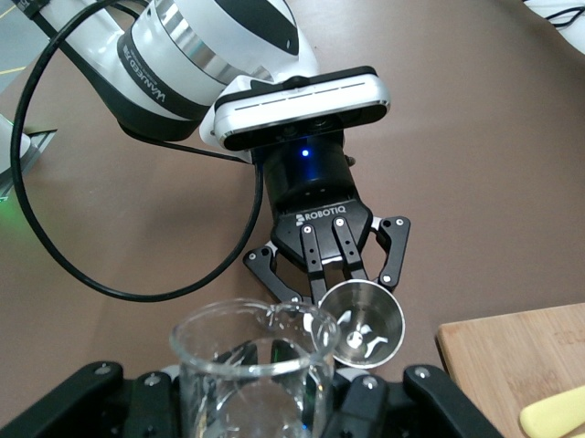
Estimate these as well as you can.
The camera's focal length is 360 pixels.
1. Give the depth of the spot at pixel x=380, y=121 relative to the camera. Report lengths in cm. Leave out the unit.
52.3
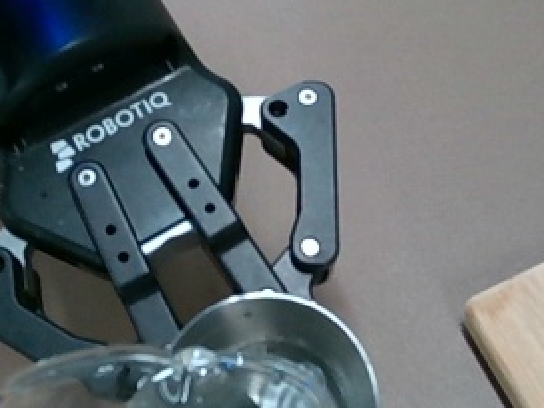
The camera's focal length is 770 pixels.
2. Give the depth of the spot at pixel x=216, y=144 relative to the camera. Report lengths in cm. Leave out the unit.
22.7
